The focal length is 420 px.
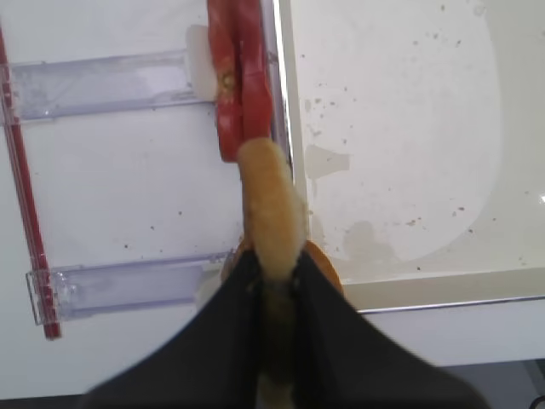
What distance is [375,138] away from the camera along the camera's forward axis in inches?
10.93

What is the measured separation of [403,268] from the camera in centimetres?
29.4

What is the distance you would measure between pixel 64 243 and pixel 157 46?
15.1 centimetres

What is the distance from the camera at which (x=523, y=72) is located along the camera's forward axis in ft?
0.878

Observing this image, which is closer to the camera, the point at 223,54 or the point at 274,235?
the point at 274,235

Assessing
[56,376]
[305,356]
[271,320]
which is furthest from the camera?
[56,376]

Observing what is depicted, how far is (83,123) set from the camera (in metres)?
0.280

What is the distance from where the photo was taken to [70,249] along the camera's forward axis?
296 millimetres

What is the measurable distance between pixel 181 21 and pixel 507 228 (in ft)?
0.841

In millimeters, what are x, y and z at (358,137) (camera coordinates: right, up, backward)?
(56, 31, -278)

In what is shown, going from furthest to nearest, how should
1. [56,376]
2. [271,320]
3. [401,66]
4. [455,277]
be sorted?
[56,376], [455,277], [401,66], [271,320]

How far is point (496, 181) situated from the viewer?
281 millimetres

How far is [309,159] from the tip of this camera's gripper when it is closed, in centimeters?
16.8

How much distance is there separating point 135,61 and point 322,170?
0.465 feet

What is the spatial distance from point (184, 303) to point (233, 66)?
0.575 feet

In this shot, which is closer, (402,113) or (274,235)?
(274,235)

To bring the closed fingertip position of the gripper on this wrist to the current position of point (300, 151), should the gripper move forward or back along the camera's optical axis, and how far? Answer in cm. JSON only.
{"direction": "forward", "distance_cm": 15.8}

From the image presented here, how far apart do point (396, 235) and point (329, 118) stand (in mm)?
94

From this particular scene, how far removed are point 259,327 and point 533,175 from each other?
25.4cm

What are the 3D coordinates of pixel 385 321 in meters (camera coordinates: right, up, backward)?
(0.081, -0.099, -0.303)

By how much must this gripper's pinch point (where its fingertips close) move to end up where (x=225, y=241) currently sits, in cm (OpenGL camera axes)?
(-3.5, -1.2, -17.3)

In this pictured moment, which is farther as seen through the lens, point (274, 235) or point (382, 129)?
point (382, 129)

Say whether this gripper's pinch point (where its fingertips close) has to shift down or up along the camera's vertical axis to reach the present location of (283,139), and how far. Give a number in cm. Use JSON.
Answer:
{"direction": "up", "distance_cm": 5.8}

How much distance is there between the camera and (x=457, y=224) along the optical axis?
287 mm

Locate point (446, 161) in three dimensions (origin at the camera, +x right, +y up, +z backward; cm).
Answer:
(11.5, 1.6, -27.9)

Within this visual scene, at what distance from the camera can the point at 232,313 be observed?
8.3 cm

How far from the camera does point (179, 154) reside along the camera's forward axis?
0.284 m
